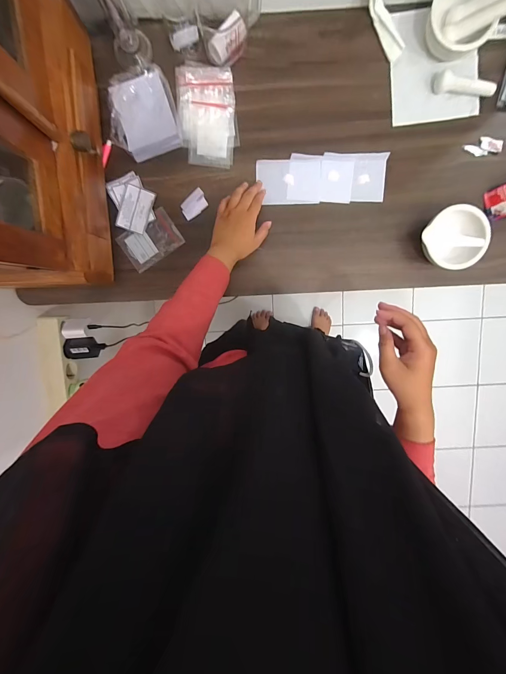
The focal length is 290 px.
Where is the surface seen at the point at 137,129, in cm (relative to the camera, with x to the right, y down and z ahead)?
(-18.7, -33.7, 47.2)

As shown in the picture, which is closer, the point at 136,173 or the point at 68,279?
the point at 68,279

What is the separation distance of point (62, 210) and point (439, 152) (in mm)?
601

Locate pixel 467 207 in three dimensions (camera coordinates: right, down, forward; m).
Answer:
(0.339, -0.205, 0.460)

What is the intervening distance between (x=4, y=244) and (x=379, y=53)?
61.7cm

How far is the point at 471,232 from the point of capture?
0.478m

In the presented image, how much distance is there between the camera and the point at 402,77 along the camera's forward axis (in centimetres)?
48.1

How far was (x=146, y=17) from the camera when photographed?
466 mm

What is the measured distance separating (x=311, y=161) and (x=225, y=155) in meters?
0.148

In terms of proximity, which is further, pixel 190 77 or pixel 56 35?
pixel 190 77

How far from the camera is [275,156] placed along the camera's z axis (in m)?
0.499

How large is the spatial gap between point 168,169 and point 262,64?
22.5cm

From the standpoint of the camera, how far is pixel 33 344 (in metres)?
0.561

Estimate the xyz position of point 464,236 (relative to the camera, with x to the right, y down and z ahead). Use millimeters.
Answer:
(351, -168, 484)

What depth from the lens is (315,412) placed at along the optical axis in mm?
245

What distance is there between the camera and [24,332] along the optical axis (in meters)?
0.551

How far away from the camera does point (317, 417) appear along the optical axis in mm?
238

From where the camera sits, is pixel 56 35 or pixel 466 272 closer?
pixel 56 35

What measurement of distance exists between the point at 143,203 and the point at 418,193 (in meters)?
0.476

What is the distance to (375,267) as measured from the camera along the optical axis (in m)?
0.516

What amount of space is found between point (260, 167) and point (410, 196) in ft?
0.871
